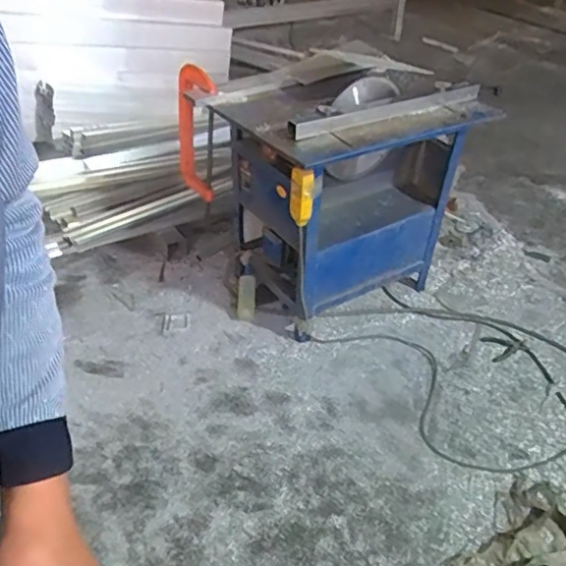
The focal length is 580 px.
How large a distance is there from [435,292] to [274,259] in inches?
21.61

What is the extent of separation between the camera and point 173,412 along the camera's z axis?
1500 millimetres

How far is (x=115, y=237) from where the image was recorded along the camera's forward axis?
202.8 centimetres

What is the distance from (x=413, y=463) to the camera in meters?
1.413

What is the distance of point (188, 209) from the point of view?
6.676 ft

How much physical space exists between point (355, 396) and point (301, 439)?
0.696ft

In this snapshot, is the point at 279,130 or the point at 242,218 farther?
the point at 242,218

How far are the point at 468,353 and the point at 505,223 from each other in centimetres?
66.8

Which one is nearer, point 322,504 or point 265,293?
point 322,504

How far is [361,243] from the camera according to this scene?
1.625 meters

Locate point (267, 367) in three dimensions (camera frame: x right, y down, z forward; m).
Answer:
(-0.043, 0.238, 1.627)

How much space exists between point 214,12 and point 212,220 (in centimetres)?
101.0

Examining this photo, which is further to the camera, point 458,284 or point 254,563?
point 458,284

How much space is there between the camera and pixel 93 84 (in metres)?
2.318

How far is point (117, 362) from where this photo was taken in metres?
1.622

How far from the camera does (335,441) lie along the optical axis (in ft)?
4.790

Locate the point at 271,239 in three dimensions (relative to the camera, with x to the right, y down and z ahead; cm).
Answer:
(-3.3, -12.5, 167.2)

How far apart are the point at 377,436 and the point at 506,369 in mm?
445

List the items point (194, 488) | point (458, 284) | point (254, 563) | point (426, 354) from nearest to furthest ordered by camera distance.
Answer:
1. point (254, 563)
2. point (194, 488)
3. point (426, 354)
4. point (458, 284)

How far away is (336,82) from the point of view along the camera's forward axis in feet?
4.854

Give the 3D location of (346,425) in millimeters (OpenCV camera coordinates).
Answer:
(165, 373, 1497)

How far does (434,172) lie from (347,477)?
94.9 cm

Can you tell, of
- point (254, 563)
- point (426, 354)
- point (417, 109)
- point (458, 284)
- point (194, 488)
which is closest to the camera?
point (254, 563)
